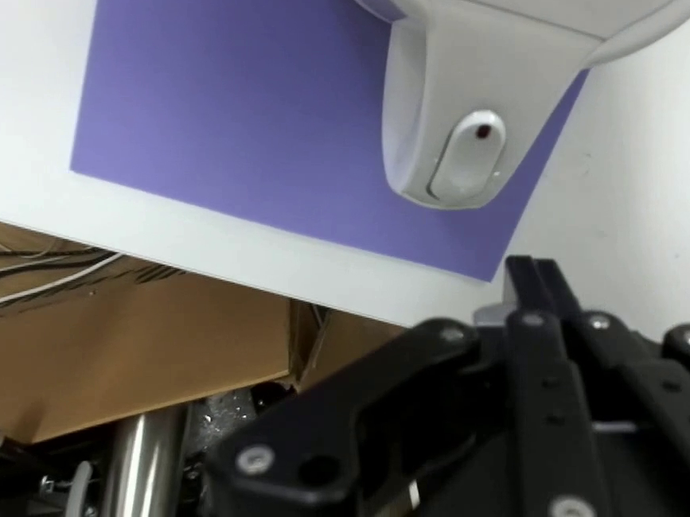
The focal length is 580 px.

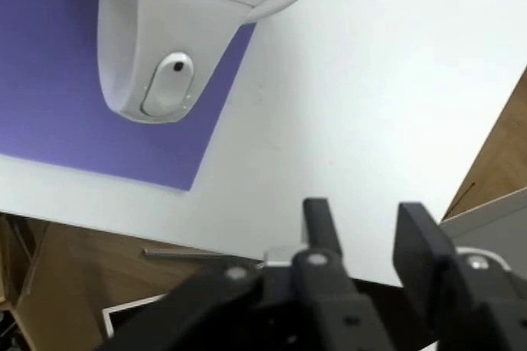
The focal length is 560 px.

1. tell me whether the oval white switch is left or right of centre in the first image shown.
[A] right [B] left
A
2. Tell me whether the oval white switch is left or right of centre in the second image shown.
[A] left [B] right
A
